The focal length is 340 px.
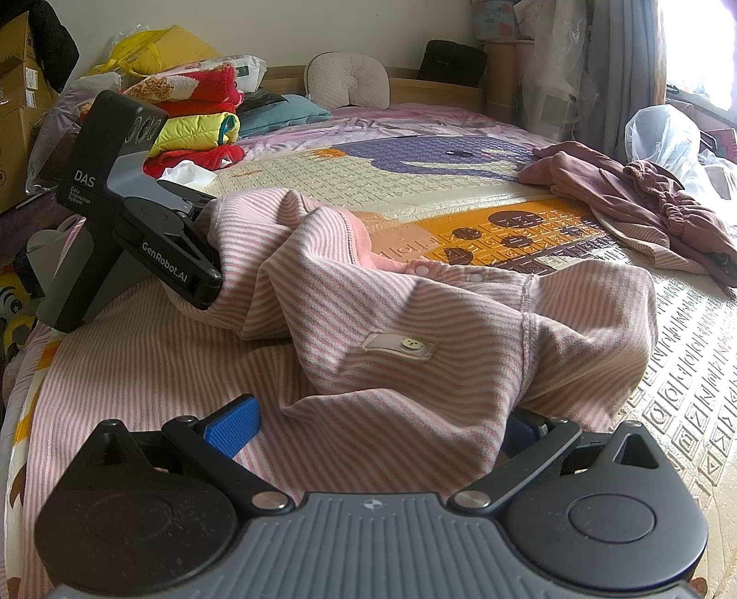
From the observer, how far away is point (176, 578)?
3.3 cm

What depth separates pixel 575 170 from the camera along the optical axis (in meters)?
0.397

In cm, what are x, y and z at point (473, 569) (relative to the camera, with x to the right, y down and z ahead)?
(1.5, 3.7, 3.9)

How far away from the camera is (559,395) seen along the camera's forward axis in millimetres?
118

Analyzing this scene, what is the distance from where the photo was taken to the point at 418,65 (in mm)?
1460

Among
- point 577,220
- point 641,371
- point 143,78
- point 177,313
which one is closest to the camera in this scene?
point 641,371

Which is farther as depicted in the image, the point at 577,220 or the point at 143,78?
the point at 143,78

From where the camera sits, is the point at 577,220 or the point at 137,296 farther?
the point at 577,220

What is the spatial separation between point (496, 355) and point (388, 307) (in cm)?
5.5

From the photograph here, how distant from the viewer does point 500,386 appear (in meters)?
0.115

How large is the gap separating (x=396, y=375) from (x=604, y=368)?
9.1 centimetres

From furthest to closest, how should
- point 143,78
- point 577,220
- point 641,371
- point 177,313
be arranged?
point 143,78 > point 577,220 > point 177,313 > point 641,371

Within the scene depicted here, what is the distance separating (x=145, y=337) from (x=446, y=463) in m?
0.191

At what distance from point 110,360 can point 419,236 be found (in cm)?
26.6

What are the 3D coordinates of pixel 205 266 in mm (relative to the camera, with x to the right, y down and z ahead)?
(-80, -25, 150)

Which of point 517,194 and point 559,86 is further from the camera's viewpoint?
point 559,86

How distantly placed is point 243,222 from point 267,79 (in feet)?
4.474

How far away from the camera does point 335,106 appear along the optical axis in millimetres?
1212

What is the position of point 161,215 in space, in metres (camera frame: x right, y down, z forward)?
(-0.114, -0.056, 0.156)

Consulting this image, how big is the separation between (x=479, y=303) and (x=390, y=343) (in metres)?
0.041

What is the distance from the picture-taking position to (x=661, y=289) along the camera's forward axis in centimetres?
23.8

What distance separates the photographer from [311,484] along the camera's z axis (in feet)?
0.392

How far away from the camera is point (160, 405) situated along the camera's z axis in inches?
5.81
